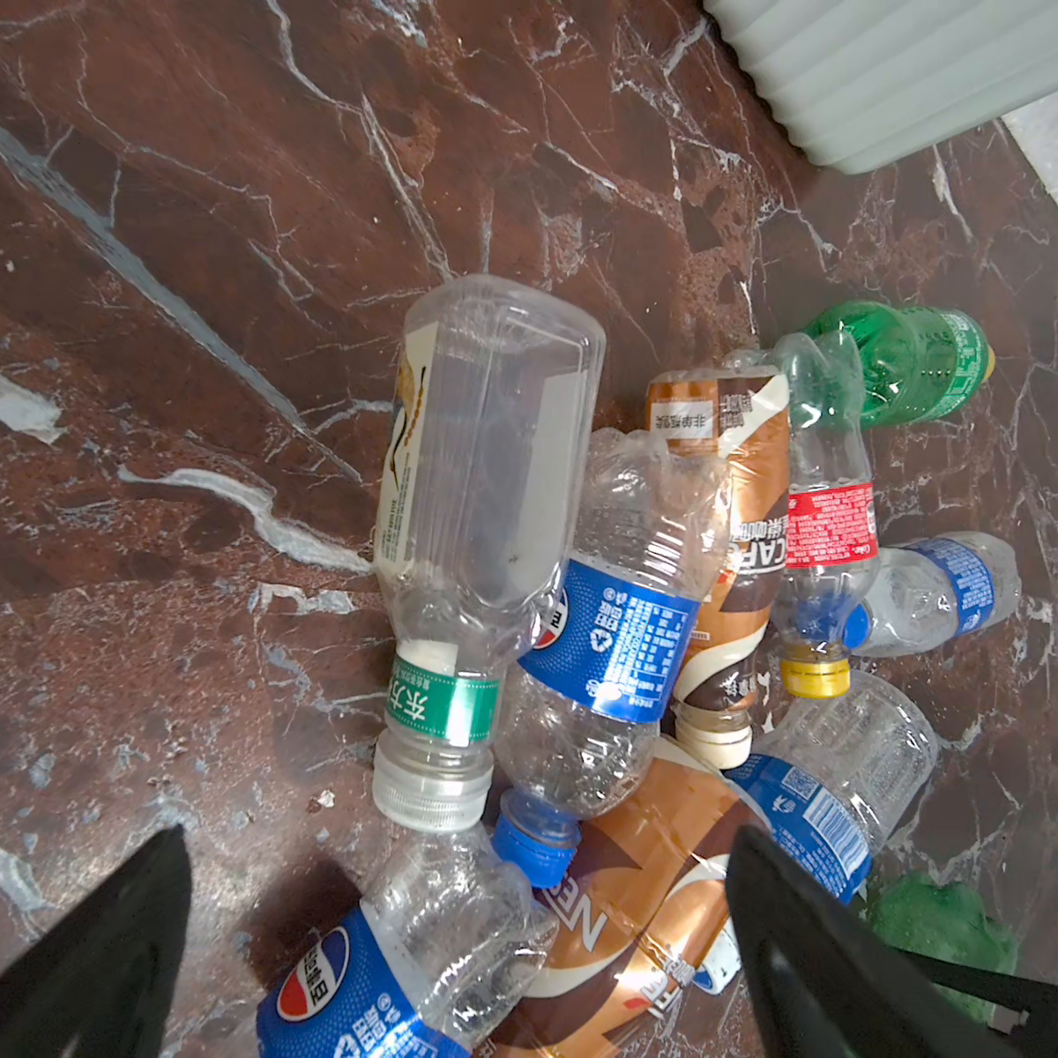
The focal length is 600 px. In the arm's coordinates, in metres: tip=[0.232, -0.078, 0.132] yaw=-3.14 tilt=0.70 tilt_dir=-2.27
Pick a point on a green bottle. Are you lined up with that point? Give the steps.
Green bottle: pixel (927, 354)
Going straight down, the gripper lands at: (276, 703)
Offset right in the image: about 0.305 m
Offset up in the image: about 0.141 m
Image right, in the arm's axes = (cos(yaw), sin(yaw)) = (cos(-3.14), sin(-3.14)) = (-1.000, -0.002)
Image up, in the arm's axes = (-sin(yaw), cos(yaw)) = (0.002, -1.000)
Move = offset right * image right + offset up * image up = 0.305 * (-1.000, -0.002) + 0.141 * (0.002, -1.000) = (-0.305, -0.142) m
Target = tip + move = (0.232, -0.078) + (-0.305, -0.142) = (-0.073, -0.220) m
Distance to move = sqrt((-0.305)^2 + (-0.142)^2) = 0.336 m
Lined up (within 0.02 m)? 0.336 >= 0.02, so no
